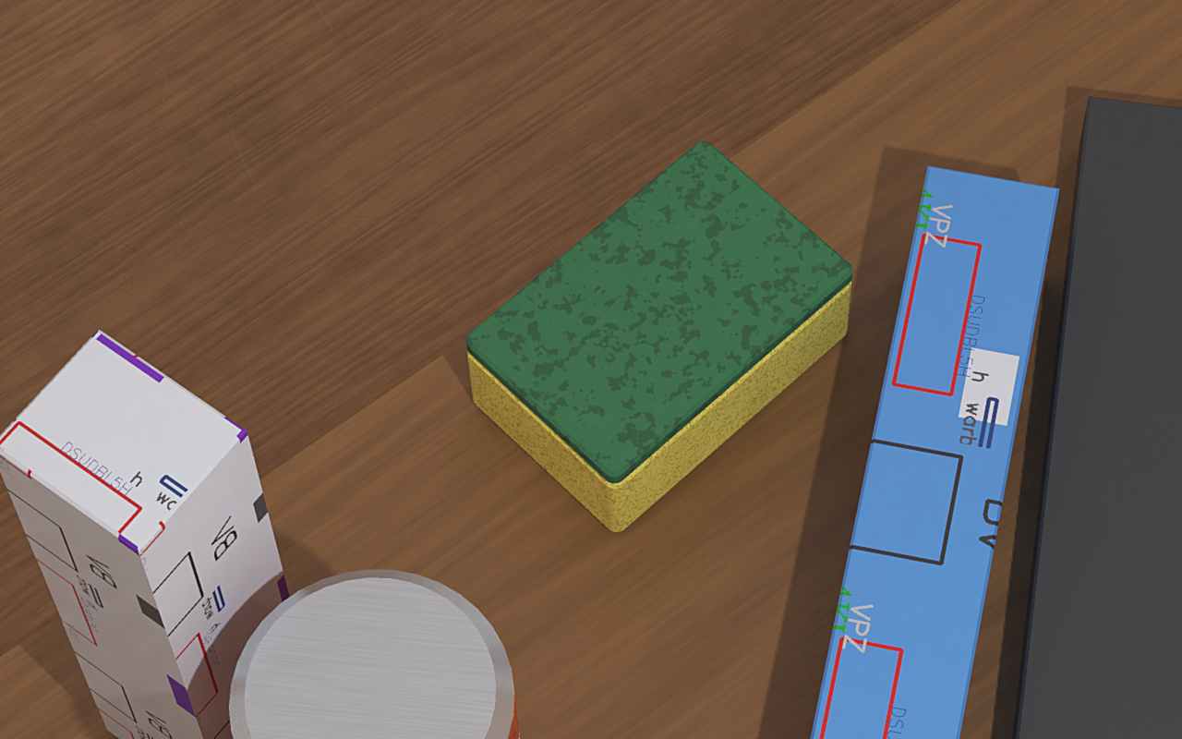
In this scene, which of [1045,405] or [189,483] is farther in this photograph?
[1045,405]

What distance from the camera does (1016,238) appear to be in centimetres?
89.8

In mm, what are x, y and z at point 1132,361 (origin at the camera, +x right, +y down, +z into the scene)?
(148, -2, 904)

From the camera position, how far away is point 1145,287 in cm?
91.5

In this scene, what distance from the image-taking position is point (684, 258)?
90.9 centimetres

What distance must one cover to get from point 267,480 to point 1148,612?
24.5 centimetres

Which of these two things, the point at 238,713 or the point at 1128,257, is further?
the point at 1128,257

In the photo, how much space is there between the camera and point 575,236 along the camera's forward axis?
6.216ft

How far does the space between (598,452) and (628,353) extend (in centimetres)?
3.1

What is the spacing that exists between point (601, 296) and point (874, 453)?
9.0 cm

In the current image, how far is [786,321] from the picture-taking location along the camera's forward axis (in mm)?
899

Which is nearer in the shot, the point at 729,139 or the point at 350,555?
the point at 350,555

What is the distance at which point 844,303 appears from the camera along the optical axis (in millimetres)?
918

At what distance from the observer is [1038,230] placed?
0.899m

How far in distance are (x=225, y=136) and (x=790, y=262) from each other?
1.065 m

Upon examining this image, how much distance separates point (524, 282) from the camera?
1881mm

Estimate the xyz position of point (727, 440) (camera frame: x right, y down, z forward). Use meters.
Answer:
(0.038, 0.020, 0.924)

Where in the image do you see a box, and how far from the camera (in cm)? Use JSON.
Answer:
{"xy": [145, 538], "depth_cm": 72.6}
